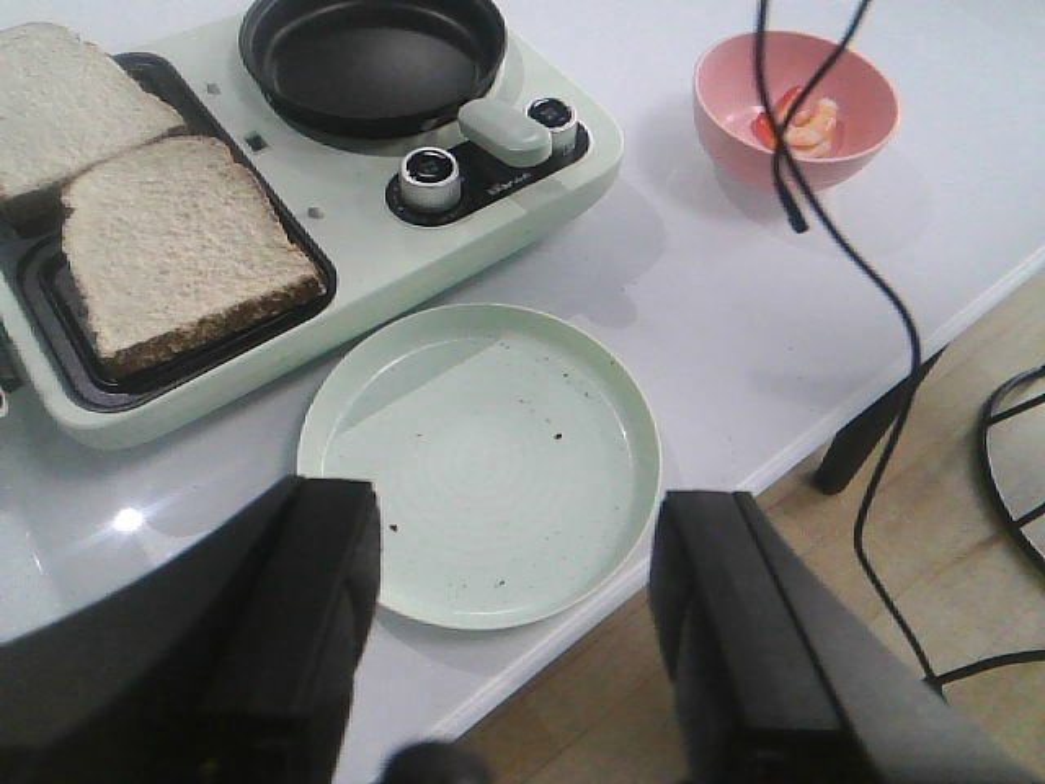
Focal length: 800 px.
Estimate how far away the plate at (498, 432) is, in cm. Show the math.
Real size ≈ 17.9 cm
Edges: (402, 320), (574, 601)
Size in pixels = sqrt((574 - 402)^2 + (601 - 320)^2) = 329 px
Distance from the camera = focal length * real size / size in pixels = 800 * 17.9 / 329 = 43.5 cm
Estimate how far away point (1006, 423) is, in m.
1.40
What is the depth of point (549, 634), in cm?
38.0
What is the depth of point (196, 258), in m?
0.41
